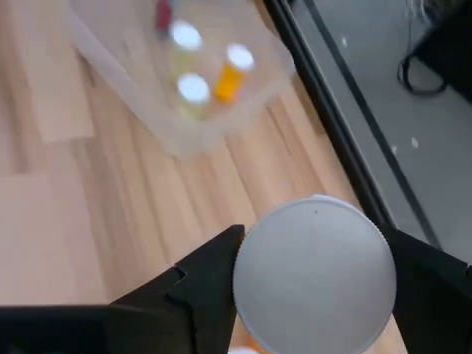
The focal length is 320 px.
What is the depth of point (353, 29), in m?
2.003
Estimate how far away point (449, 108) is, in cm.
204.6
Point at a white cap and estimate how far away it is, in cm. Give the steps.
Pixel: (193, 90)
Endpoints: (178, 88), (208, 88)
Apparent span = 208 - 178 = 30 px
Actual span: about 2.6 cm
Distance = focal length * actual span / apparent span = 320 * 2.6 / 30 = 27.7 cm
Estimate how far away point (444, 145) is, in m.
1.879
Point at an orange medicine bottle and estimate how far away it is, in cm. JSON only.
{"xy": [240, 61], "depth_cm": 31.5}
